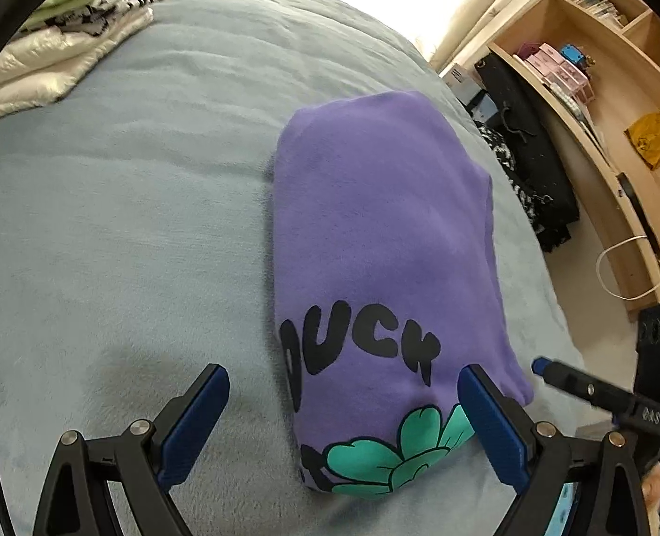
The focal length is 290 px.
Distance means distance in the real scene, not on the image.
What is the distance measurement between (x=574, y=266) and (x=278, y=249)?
112.8 centimetres

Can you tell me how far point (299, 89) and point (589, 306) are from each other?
1.137 metres

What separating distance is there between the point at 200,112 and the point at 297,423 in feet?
0.851

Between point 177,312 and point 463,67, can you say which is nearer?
point 177,312

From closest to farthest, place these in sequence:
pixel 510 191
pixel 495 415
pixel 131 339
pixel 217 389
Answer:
pixel 495 415
pixel 217 389
pixel 131 339
pixel 510 191

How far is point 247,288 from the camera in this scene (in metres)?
0.180

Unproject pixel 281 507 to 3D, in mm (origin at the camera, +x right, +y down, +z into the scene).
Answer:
(-30, 135, 121)

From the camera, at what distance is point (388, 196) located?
0.511ft

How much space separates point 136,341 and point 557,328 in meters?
0.591

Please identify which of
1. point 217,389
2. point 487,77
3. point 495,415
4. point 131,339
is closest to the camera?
point 495,415

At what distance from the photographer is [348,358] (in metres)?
0.129

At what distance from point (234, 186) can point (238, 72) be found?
187 millimetres

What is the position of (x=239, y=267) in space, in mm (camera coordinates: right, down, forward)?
(-59, -1, 183)

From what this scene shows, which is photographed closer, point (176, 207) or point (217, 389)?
point (217, 389)

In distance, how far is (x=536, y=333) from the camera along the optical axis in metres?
0.353

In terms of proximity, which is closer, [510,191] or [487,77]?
[510,191]

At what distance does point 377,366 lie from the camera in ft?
0.414

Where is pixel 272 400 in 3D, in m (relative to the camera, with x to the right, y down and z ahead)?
(-0.034, 0.077, 0.155)

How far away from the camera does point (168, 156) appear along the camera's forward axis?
18.8cm

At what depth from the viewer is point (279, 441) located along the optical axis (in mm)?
144

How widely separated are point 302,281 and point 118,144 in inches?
7.33

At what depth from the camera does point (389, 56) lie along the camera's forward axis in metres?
0.540

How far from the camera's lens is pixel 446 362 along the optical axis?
0.135 m
